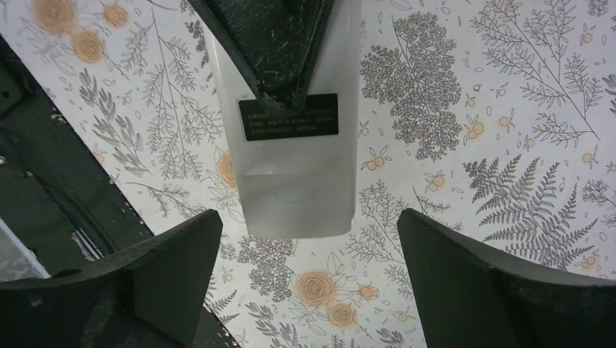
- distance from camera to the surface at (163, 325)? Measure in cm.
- 9.4 centimeters
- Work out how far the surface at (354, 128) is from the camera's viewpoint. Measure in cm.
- 12.4 centimeters
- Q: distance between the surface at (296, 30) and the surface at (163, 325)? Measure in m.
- 0.098 meters
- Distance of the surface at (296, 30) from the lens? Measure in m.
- 0.095 meters
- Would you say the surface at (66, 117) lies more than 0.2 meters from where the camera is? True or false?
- True
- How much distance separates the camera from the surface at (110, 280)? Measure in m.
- 0.070 meters
